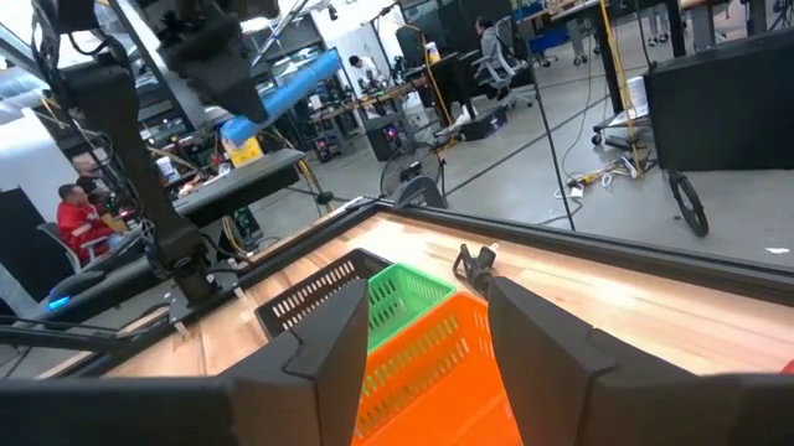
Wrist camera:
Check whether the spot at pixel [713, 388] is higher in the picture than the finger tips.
Nope

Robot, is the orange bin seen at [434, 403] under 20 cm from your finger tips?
Nope

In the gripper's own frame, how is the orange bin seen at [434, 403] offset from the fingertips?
Right: 2.2 cm, down: 18.6 cm and forward: 15.0 cm

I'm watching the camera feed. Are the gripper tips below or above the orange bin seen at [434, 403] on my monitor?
Above

